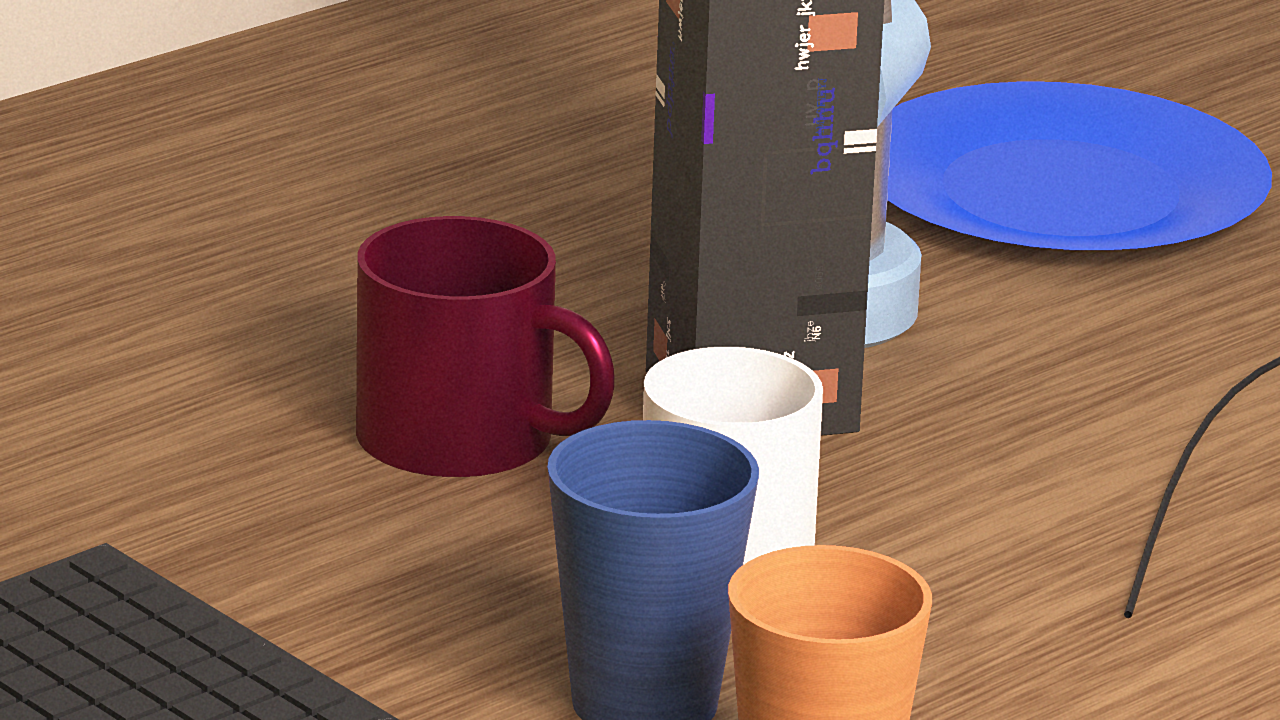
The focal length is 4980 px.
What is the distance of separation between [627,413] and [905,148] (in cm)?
29.3

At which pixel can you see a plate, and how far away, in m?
(1071,166), 2.347 m

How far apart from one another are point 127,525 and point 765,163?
29.7 cm

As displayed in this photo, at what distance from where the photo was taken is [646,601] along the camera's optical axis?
72.04 inches

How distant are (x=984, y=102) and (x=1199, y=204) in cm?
13.9

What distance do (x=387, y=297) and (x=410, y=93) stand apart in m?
0.399

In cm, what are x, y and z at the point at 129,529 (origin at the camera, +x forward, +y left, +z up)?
(200.1, 20.5, -6.8)

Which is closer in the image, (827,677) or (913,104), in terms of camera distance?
(827,677)

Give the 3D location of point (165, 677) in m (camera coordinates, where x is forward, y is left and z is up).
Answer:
(1.861, 0.177, -0.119)

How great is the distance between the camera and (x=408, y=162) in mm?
2337

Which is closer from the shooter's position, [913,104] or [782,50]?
[782,50]

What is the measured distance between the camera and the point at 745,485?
1.855 meters

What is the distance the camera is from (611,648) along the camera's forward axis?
184.5 centimetres

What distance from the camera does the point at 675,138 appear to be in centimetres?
206.2

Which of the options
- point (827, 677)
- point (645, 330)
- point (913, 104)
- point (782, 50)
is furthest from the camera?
point (913, 104)

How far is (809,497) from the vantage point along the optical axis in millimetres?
1967

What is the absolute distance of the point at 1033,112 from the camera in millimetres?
2387

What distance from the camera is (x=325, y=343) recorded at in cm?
216.0
